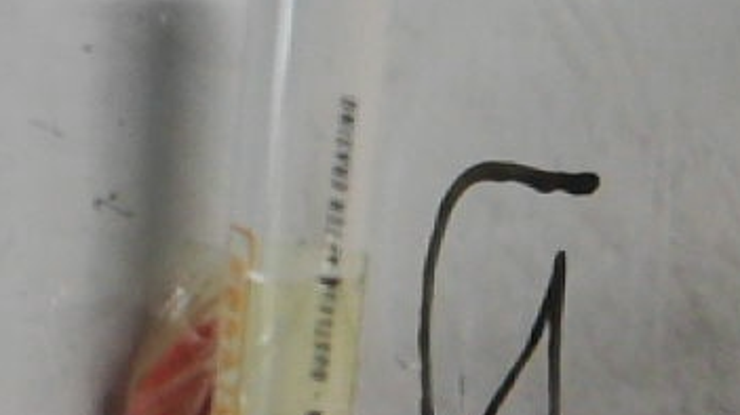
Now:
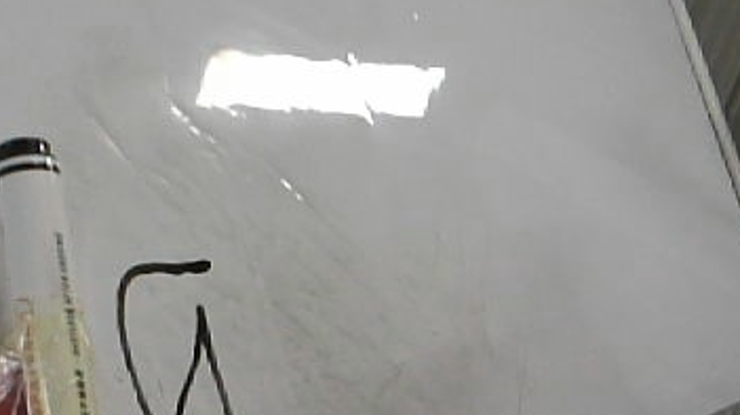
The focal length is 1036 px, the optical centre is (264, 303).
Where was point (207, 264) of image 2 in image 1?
[594, 181]
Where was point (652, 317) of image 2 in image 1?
out of view
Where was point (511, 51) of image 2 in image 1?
out of view
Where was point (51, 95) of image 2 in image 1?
out of view
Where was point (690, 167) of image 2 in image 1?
out of view
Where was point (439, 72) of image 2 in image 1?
out of view
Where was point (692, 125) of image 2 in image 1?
out of view
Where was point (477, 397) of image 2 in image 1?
out of view
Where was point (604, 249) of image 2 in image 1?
out of view
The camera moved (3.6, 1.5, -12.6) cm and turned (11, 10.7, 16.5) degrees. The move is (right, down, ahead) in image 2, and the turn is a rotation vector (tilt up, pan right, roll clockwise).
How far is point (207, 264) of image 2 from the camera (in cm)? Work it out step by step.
Match in image 1: (594, 181)
Lens distortion: small
Corrected for the turn = (594, 181) rotated by (-11, -10.7, -16.5) degrees = (373, 322)
Disparity in x = 373 − 207 = 166 px
Pixels from centre = 373 − 264 = 109 px
Depth = (focal length × move right − pixels from centre × move ahead) ÷ disparity = (1036 × 3.6 − 109 × (-12.6)) ÷ 166 = (3729.6 − (-1373.4)) ÷ 166 = 5103 ÷ 166 = 30.7 cm
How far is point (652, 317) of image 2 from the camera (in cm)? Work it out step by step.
Match in image 1: out of view, so can't triangulate
Depth ≈ 53.6 cm
